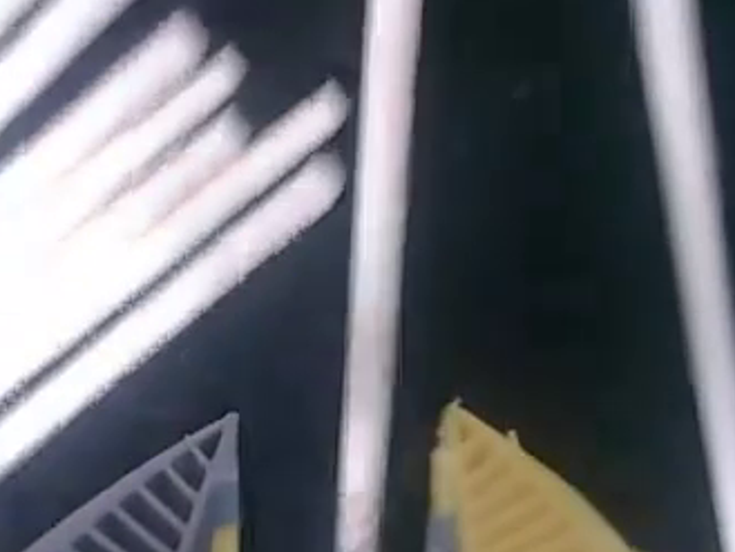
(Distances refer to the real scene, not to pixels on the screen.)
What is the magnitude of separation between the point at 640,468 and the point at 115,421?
8.2 centimetres

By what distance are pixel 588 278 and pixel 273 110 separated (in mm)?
51

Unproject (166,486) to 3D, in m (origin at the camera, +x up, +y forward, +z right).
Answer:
(-0.024, 0.116, -0.023)

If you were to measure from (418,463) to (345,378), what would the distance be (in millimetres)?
18

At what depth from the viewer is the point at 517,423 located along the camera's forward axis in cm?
15.5

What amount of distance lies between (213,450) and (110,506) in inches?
0.72

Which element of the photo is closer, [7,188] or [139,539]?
[139,539]

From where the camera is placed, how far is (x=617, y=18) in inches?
5.23

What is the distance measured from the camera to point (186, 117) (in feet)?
0.456

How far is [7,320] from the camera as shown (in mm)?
150

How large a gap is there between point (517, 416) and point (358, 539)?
0.033 m

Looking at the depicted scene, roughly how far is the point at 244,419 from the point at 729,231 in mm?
77

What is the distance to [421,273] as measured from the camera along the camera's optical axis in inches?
5.76

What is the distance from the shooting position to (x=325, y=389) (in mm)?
153

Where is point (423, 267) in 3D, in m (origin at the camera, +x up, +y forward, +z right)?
(0.001, 0.146, 0.008)

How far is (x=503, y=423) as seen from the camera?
155 millimetres

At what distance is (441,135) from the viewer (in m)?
0.139

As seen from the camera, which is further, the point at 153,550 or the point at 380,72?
the point at 380,72

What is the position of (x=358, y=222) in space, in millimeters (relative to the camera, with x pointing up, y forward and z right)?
(8, 144, -1)

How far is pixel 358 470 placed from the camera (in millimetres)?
157

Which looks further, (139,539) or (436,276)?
(436,276)
